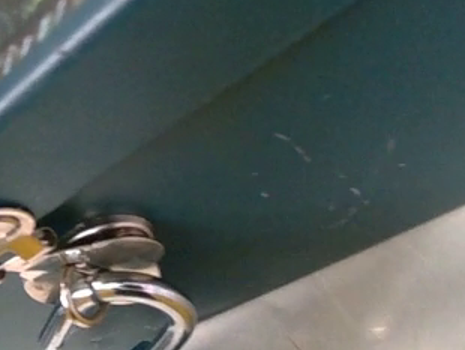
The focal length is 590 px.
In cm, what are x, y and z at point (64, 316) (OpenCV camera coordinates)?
(-2.4, 2.1, 8.3)

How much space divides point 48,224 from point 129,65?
3.3cm

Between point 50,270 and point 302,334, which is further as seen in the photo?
point 302,334

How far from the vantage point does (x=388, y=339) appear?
100 mm

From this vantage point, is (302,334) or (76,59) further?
(302,334)

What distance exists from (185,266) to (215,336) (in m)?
0.030

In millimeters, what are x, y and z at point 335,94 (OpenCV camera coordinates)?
(11, -9, 65)

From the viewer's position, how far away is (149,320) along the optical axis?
11.3 cm

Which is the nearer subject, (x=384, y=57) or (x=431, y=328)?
(x=384, y=57)

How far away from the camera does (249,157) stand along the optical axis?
0.236 ft

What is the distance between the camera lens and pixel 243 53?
0.051 m

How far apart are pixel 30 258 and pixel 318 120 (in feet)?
0.125

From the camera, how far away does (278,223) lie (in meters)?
0.089

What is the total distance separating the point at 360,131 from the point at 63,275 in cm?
4.3

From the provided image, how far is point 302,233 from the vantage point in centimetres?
9.4

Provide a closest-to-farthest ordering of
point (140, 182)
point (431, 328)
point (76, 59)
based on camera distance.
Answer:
point (76, 59), point (140, 182), point (431, 328)

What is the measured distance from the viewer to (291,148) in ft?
0.238

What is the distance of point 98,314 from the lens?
81 millimetres

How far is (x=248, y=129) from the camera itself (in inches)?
2.64

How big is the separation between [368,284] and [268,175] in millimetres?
39

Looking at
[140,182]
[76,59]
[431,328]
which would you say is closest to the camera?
[76,59]

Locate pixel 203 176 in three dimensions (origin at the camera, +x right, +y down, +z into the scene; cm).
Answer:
(-0.4, 0.0, 7.3)

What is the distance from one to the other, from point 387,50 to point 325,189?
27mm
